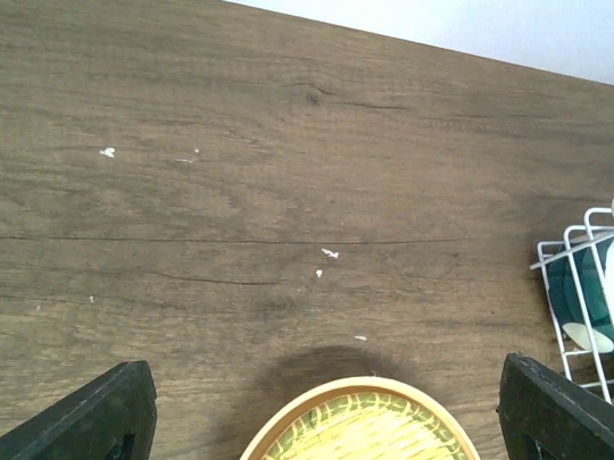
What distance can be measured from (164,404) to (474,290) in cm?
27.2

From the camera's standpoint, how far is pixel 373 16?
1.430 ft

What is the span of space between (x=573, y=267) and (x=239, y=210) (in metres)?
0.29

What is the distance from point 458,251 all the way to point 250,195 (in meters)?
0.20

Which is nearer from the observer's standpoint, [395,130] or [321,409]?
[321,409]

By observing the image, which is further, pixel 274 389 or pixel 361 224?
pixel 361 224

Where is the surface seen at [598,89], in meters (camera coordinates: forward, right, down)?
(0.554, 0.377, -0.183)

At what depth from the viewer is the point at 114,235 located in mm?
314

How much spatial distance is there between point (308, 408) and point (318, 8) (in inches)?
13.96

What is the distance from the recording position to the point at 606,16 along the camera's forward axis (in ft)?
1.48

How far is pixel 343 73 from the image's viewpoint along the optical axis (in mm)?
425

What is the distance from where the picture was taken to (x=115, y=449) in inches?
3.24

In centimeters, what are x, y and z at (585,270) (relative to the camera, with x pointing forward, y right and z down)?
(37.4, 24.1, 3.5)

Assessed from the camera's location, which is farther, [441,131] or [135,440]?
[441,131]

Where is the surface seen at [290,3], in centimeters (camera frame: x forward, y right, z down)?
(41.6, -1.6, -21.4)

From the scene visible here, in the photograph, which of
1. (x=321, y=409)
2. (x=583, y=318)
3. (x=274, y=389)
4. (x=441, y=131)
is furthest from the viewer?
(x=441, y=131)

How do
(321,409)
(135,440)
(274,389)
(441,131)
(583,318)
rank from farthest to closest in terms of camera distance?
(441,131)
(583,318)
(274,389)
(321,409)
(135,440)

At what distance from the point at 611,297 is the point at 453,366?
14.2 centimetres

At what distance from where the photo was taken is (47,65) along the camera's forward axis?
0.34 m

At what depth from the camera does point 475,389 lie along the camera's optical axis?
1.206ft

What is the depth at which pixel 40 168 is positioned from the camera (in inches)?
12.29

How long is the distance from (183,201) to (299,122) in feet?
0.41

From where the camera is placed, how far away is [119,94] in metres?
0.35
